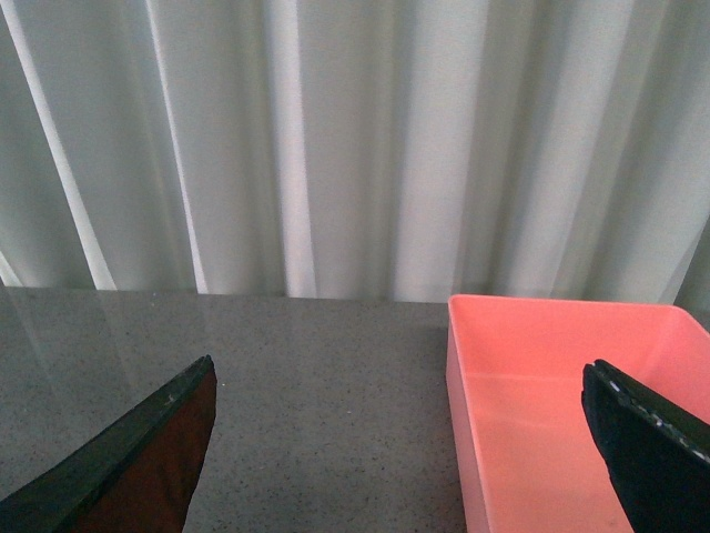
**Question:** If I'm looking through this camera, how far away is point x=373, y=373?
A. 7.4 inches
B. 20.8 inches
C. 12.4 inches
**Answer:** B

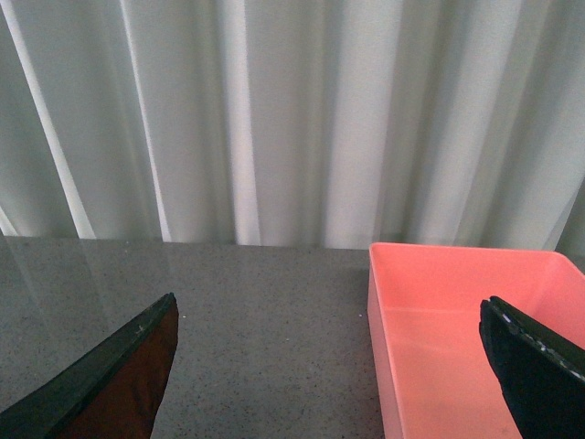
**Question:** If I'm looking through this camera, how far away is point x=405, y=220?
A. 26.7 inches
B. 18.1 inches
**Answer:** A

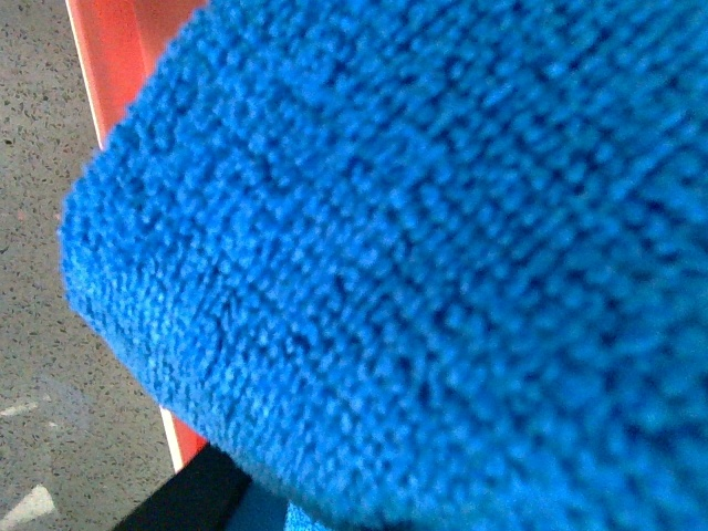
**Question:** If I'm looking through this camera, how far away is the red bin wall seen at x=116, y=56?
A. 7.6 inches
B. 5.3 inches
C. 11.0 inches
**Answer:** A

